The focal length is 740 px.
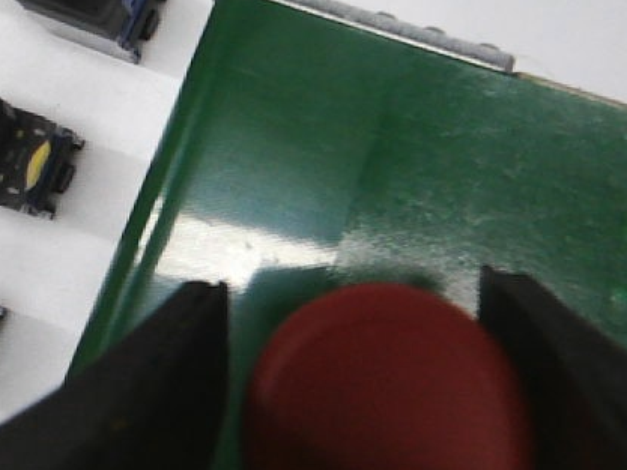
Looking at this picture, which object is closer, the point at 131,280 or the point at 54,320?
the point at 131,280

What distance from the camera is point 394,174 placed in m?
0.177

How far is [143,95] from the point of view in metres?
0.254

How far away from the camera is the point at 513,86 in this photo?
177mm

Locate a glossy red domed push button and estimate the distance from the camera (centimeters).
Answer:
(388, 415), 9.9 centimeters

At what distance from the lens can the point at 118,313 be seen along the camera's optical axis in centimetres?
17.9

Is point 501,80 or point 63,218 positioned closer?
point 501,80

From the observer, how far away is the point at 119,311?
0.179m

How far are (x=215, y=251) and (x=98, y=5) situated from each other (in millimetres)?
93

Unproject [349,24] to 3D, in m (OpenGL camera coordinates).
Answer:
(0.009, 0.053, -0.180)

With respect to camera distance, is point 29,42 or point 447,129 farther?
point 29,42

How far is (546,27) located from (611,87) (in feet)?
0.100

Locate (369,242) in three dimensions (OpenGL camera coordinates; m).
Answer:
(0.013, -0.002, -0.176)

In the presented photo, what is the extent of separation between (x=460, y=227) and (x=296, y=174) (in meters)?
0.041

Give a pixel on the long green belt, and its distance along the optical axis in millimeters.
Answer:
(545, 233), 174 millimeters

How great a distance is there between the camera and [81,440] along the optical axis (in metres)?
0.077

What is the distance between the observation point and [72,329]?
0.248m

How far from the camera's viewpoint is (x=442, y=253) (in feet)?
0.574
